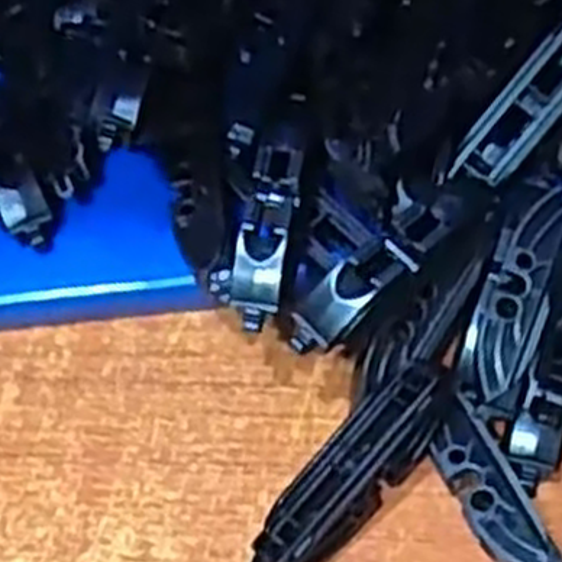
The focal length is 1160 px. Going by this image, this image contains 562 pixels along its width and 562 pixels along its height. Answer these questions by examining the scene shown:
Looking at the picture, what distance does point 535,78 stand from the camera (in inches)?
15.04

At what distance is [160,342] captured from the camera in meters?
0.395

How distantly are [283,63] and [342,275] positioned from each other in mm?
80

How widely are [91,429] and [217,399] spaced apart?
0.042 m

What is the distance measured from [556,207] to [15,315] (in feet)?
0.599

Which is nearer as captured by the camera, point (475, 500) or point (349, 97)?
point (475, 500)

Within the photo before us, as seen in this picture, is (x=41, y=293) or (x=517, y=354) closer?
(x=517, y=354)

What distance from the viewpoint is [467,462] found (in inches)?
13.52

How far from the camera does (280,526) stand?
1.101ft

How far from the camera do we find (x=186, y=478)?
0.365 m

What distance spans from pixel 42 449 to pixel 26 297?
0.054 meters

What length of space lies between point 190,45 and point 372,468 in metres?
0.141

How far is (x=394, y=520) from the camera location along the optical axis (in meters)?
0.350

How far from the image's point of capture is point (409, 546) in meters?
0.344

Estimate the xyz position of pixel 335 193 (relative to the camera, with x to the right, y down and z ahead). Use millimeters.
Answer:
(18, -29, 383)

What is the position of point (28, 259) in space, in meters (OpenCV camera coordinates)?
(-0.086, -0.007, 0.399)

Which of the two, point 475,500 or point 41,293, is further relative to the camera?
point 41,293

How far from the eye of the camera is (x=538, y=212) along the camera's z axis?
358 millimetres

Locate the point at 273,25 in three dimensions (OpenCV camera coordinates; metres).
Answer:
(-0.002, -0.083, 0.387)

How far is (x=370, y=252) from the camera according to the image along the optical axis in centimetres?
35.3
